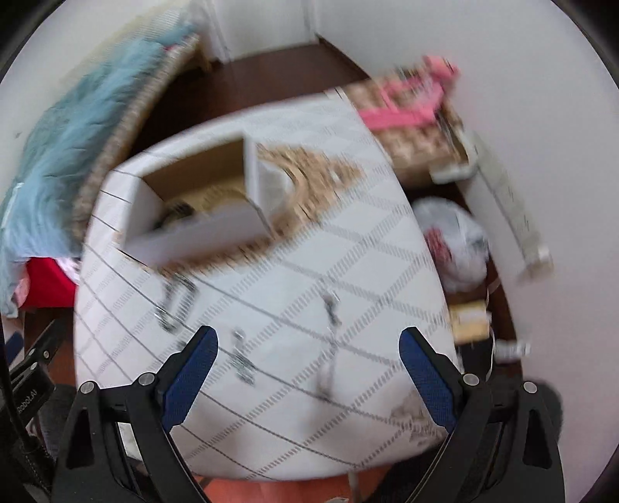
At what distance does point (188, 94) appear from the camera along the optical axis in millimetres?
1311

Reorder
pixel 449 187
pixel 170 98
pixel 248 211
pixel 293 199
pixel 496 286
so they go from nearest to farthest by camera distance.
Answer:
1. pixel 248 211
2. pixel 293 199
3. pixel 496 286
4. pixel 449 187
5. pixel 170 98

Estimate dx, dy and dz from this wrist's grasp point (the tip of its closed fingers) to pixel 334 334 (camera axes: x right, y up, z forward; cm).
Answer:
(2.4, -3.4, 9.6)

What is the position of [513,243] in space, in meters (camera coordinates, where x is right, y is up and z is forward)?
(0.554, 0.052, 0.467)

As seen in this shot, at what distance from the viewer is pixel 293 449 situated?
0.605 ft

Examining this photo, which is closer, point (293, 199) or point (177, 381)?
point (177, 381)

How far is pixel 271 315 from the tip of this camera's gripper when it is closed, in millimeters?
118

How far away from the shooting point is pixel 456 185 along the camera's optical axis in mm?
688

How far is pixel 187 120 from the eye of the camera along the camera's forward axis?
3.723ft

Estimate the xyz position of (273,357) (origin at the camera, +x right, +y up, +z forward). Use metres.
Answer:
(-0.035, -0.095, 0.223)

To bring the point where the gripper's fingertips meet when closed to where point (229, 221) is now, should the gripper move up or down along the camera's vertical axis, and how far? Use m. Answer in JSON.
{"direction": "up", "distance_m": 0.077}

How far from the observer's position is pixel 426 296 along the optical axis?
22.8 cm

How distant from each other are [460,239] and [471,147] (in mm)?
294

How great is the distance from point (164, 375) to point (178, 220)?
278 mm

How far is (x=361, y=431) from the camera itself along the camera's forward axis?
186 mm

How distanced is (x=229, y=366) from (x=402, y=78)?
3.266 feet

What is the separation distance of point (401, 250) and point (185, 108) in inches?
67.24

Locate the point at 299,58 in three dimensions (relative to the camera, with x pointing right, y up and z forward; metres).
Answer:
(-0.073, 1.588, 1.345)

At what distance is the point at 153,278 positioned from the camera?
0.270 meters

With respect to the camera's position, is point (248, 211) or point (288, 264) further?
point (288, 264)

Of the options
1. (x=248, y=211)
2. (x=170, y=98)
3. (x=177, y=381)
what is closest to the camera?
(x=177, y=381)

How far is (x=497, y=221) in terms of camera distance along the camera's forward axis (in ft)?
1.693

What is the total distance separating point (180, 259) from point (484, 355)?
771 millimetres

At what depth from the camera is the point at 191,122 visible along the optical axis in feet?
3.673

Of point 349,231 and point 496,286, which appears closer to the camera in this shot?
point 349,231

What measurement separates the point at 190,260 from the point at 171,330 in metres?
0.090

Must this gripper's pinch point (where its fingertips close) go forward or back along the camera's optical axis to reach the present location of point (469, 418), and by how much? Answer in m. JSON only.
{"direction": "back", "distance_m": 0.083}
